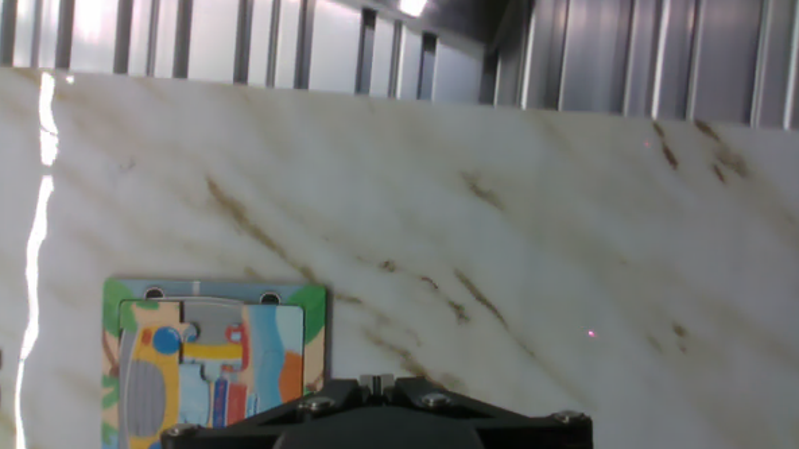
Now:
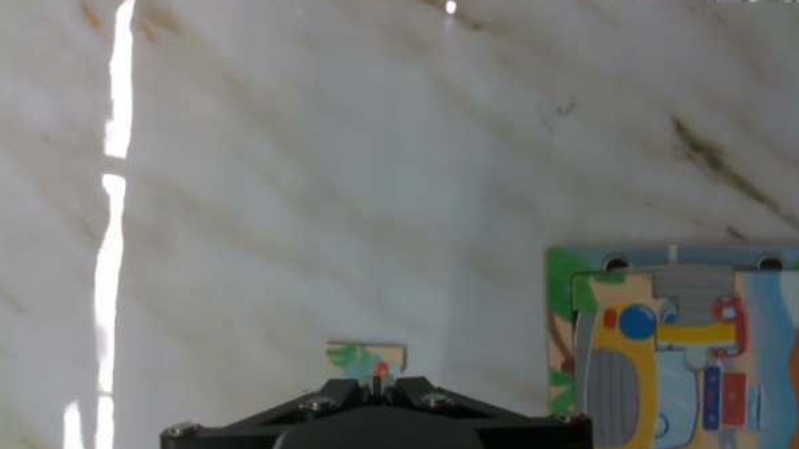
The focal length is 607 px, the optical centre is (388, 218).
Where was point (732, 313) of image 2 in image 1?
[238, 337]
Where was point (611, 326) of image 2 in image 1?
[146, 343]
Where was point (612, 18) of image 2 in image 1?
[165, 97]
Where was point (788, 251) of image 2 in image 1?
[284, 290]
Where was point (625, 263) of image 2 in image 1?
[160, 293]
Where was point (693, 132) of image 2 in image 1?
[222, 190]
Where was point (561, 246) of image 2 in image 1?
[116, 276]
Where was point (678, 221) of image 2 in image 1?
[207, 261]
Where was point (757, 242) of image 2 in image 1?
[269, 279]
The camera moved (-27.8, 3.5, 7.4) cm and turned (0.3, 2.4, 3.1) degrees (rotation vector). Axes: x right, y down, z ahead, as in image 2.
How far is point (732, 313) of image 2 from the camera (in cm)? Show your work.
Same point in image 1: (238, 337)
Lens distortion: small
Corrected for the turn = (238, 337) rotated by (-0.3, -2.4, -3.1) degrees = (217, 350)
Parallax in x = 217 − 732 = -515 px
Pixels from centre = 217 − 388 = -171 px
Depth = (focal length × move right − pixels from centre × move ahead) ÷ parallax = (607 × (-27.8) − (-171) × 7.4) ÷ (-515) = (-16874.6 − (-1265.4)) ÷ (-515) = -15609.2 ÷ (-515) = 30.3 cm
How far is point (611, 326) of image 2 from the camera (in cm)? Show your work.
Same point in image 1: (146, 343)
Lens distortion: small
Corrected for the turn = (146, 343) rotated by (-0.3, -2.4, -3.1) degrees = (123, 362)
Parallax in x = 123 − 611 = -488 px
Pixels from centre = 123 − 388 = -265 px
Depth = (focal length × move right − pixels from centre × move ahead) ÷ parallax = (607 × (-27.8) − (-265) × 7.4) ÷ (-488) = (-16874.6 − (-1961)) ÷ (-488) = -14913.6 ÷ (-488) = 30.6 cm
